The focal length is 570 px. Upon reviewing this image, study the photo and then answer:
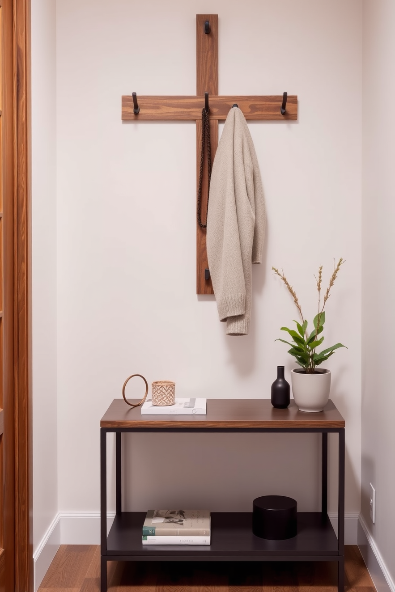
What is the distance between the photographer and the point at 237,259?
2.18 metres

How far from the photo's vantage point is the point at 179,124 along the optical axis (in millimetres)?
2365

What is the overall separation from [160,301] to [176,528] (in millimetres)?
884

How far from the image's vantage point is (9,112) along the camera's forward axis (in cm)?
191

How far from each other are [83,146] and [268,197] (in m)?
0.80

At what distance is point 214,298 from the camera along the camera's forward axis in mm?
2396

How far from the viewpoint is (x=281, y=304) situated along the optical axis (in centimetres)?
239

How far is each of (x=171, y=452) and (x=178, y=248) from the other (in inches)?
33.7

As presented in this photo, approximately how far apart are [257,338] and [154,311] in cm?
45

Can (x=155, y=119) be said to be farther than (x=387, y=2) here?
Yes

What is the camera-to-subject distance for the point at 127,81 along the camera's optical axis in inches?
92.9

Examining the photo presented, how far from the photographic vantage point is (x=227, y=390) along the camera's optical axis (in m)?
2.40

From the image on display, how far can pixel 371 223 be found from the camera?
219 cm

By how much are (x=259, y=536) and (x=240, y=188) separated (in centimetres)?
133

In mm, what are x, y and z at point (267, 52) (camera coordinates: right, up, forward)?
(289, 1007, 2335)

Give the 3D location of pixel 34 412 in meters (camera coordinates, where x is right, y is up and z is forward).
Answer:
(-0.59, -0.42, 2.10)

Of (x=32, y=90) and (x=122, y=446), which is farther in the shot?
(x=122, y=446)

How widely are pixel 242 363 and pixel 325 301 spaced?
17.2 inches

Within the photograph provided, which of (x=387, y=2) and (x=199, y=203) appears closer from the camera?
(x=387, y=2)

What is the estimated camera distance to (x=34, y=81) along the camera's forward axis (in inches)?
81.8

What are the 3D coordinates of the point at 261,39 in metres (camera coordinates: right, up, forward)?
(0.27, 1.06, 2.33)
